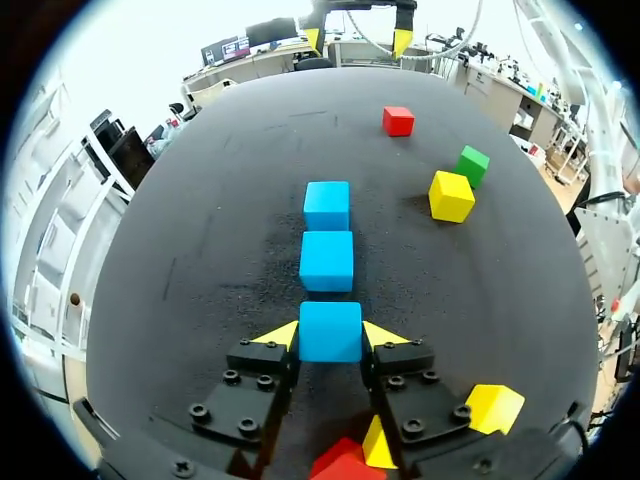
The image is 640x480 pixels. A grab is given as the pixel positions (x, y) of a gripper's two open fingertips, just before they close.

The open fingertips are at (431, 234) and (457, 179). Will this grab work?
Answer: Yes

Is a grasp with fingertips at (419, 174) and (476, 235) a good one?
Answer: Yes

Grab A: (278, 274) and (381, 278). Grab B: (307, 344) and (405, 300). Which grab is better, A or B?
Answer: A

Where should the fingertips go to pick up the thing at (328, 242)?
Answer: [[290, 269], [367, 268]]

